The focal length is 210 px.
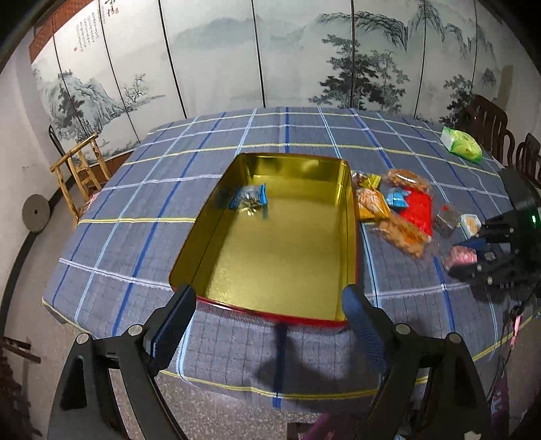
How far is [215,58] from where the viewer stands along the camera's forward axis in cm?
80.8

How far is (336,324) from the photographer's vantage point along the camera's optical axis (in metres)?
0.149

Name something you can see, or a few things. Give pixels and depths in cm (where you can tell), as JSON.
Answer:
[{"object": "single blue-wrapped snack", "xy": [249, 200], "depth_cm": 29.4}, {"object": "gold-lined tin", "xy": [350, 237]}, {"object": "table", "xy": [237, 142], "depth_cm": 44.9}]

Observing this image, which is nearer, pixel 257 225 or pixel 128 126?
pixel 257 225

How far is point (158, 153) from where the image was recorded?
0.476 m

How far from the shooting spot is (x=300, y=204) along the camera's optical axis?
11.75 inches

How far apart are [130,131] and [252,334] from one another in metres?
1.650

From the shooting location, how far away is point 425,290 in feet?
0.636

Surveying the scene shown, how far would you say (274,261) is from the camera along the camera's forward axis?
0.804ft

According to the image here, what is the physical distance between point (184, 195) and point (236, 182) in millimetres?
99

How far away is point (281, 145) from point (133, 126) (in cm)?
137.7

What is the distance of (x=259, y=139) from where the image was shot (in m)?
0.447

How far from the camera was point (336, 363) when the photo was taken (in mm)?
164

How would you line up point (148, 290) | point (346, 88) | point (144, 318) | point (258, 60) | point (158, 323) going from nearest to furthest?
1. point (158, 323)
2. point (144, 318)
3. point (148, 290)
4. point (258, 60)
5. point (346, 88)

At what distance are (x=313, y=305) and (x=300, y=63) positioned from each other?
1132mm

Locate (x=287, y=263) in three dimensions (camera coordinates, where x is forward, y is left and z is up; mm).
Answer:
(241, -22, -38)

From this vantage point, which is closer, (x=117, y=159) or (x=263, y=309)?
(x=263, y=309)

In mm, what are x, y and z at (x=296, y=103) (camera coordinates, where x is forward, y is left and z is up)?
(1009, -149, 714)
